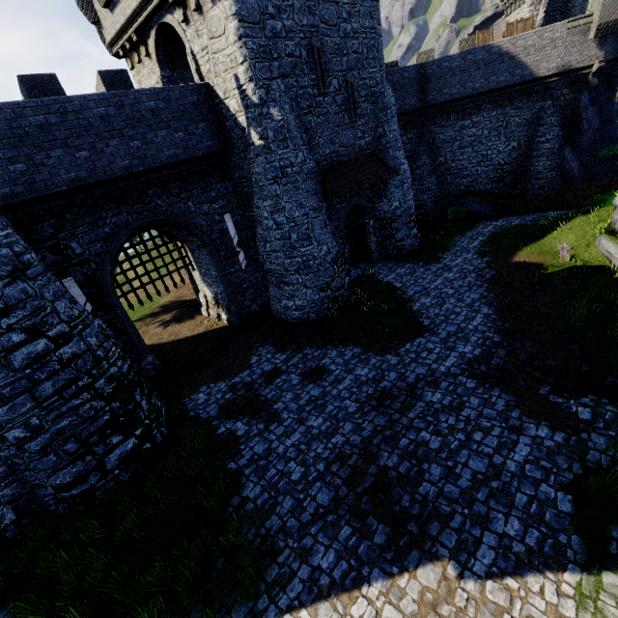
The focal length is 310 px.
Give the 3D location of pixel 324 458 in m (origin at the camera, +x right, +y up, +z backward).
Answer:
(0.46, -4.32, -8.95)

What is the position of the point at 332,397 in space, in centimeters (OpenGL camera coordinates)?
(85, -317, -1107)

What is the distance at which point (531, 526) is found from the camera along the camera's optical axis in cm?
632

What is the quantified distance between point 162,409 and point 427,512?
31.2ft

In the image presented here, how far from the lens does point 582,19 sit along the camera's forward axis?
18.4m

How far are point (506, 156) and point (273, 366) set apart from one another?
23.5 metres

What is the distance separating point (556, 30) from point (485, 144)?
661 cm

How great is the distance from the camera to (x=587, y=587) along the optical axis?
5.42m

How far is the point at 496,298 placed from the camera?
1377 centimetres

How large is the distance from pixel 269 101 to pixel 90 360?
11.4 meters

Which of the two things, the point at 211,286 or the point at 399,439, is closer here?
the point at 399,439

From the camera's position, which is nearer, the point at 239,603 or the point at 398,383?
the point at 239,603

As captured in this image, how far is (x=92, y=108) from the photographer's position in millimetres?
10648

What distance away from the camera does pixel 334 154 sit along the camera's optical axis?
15695mm

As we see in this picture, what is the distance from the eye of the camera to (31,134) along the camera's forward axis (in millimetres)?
9703

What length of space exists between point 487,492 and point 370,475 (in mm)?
2678

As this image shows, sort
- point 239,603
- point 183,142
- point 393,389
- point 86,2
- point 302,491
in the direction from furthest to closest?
point 86,2 > point 183,142 > point 393,389 > point 302,491 > point 239,603

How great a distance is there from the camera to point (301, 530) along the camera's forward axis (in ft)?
24.5

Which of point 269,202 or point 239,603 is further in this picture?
point 269,202

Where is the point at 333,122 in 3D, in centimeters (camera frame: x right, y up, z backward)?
(121, 919, -1520)

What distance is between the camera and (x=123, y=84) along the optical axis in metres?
14.6

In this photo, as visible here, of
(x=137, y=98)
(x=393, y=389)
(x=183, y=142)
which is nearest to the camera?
(x=393, y=389)

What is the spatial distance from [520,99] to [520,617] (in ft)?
90.6
